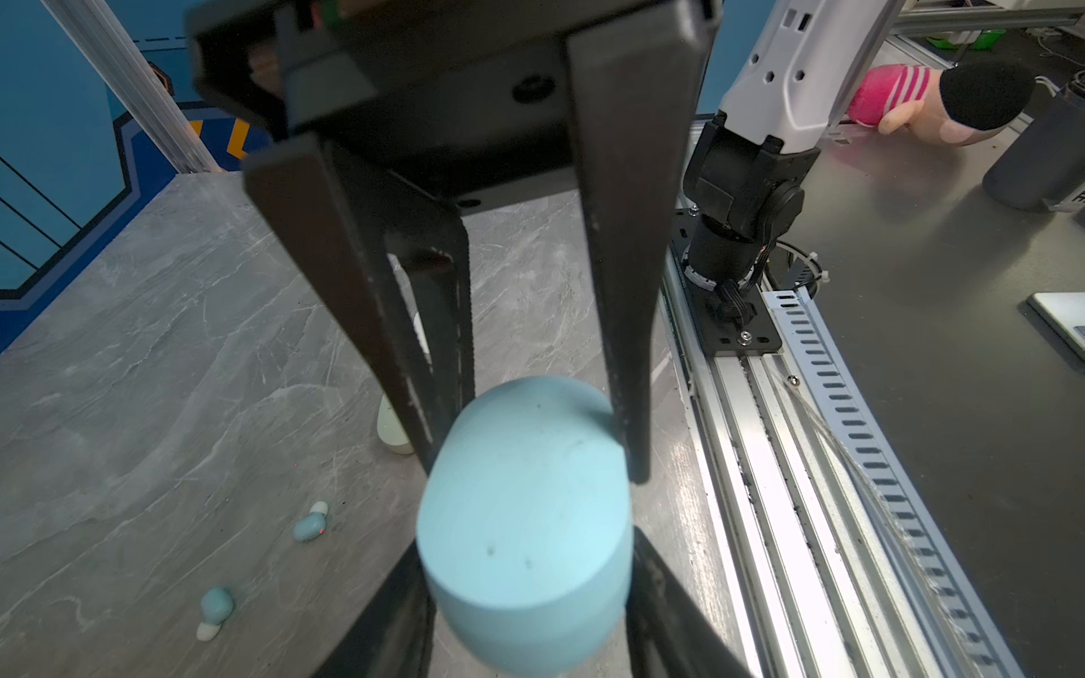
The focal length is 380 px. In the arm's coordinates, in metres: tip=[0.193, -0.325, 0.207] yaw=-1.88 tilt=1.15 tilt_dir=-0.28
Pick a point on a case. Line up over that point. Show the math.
Case: at (529, 529)
Spot straight below the gripper: (525, 551)
Error right in the image ≈ 0.003 m
Error up in the image ≈ -0.003 m
Image right, in the arm's axes = (cos(yaw), sin(yaw)) = (cos(-1.88), sin(-1.88)) = (-0.304, -0.953)
Image up, in the arm's axes = (-sin(yaw), cos(yaw)) = (0.953, -0.304)
Move = error right * image right + error up * image up = 0.003 * (-0.304, -0.953) + (-0.003) * (0.953, -0.304) = (-0.004, -0.002) m
Goal = tip + move = (0.193, -0.325) + (-0.004, -0.002) = (0.189, -0.327) m
Length of the move = sqrt((-0.004)^2 + (-0.002)^2) = 0.004 m
Already lined up (within 0.02 m)? 0.004 < 0.02, so yes
